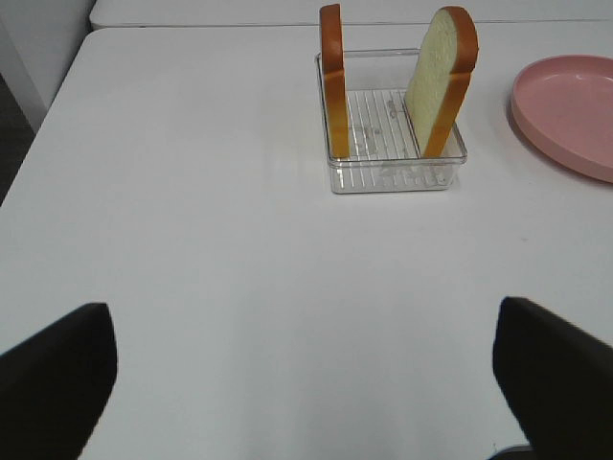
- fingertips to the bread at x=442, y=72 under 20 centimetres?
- No
